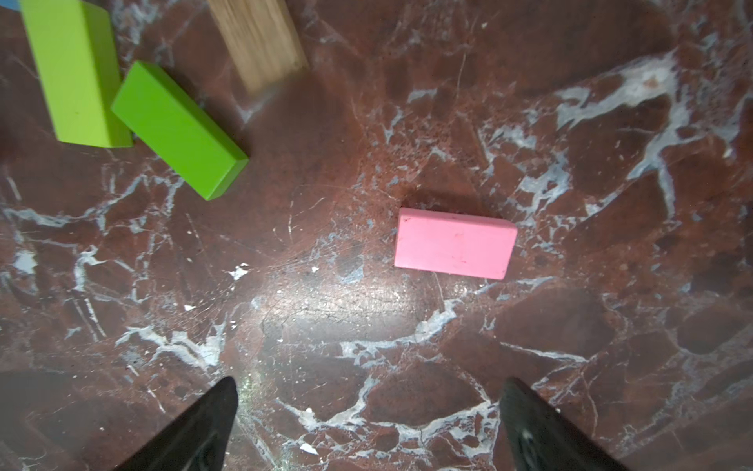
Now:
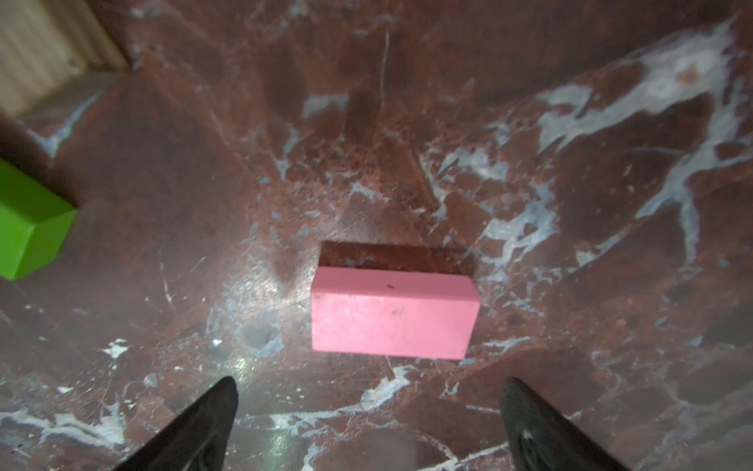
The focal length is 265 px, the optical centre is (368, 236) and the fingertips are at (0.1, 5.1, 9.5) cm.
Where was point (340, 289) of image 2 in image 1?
[421, 215]
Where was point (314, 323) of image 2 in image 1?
[400, 242]
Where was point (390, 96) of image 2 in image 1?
[462, 91]
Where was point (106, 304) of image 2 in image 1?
[244, 233]
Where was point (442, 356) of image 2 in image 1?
[488, 276]
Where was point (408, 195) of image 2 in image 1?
[468, 156]
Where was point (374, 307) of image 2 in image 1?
[443, 230]
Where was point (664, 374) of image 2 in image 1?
[664, 319]
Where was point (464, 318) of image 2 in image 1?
[504, 244]
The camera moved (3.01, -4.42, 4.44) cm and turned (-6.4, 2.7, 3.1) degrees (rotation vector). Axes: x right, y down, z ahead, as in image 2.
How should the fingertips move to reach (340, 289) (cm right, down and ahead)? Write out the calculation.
In image 1: (421, 215)
Lens distortion: small
Corrected for the turn = (421, 215) rotated by (6.4, -2.7, -3.1) degrees = (407, 183)
Shift in y = 183 - 289 = -106 px
Pixels from centre = 183 - 236 = -53 px
Depth = (focal length × move down - pixels from centre × move ahead) / shift = (265 × (-4.42) - (-53) × 4.44) / (-106) = (-1171.3 - (-235.32)) / (-106) = -935.98 / (-106) = 8.8 cm
Right of the camera ≈ -0.9 cm
Down from the camera ≈ 1.6 cm
Offset = (right, down, depth) - fingertips = (-0.9, 1.6, 8.8) - (0.1, 5.1, 9.5) = (-1.0, -3.5, -0.7) cm
Between the fingers? no
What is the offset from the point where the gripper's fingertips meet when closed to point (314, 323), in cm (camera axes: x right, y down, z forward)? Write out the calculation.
In image 1: (400, 242)
Lens distortion: small
Corrected for the turn = (400, 242) rotated by (6.4, -2.7, -3.1) degrees = (387, 211)
Shift in y = 211 - 323 = -112 px
Pixels from centre = 211 - 236 = -25 px
Depth = (focal length × move down - pixels from centre × move ahead) / shift = (265 × (-4.42) - (-25) × 4.44) / (-112) = (-1171.3 - (-111)) / (-112) = -1060.3 / (-112) = 9.5 cm
Right of the camera ≈ -1.9 cm
Down from the camera ≈ 2.9 cm
Offset = (right, down, depth) - fingertips = (-1.9, 2.9, 9.5) - (0.1, 5.1, 9.5) = (-2.0, -2.2, 0.0) cm
Between the fingers? no
